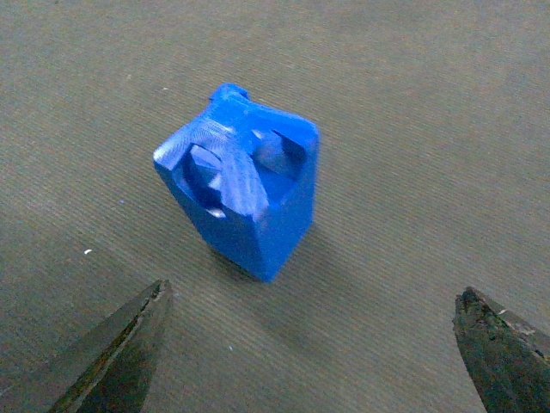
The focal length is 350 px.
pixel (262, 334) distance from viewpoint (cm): 18.0
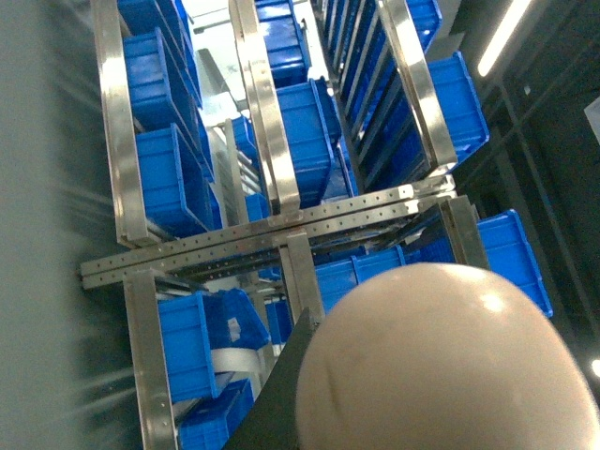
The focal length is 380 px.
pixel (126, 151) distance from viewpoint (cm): 140.9
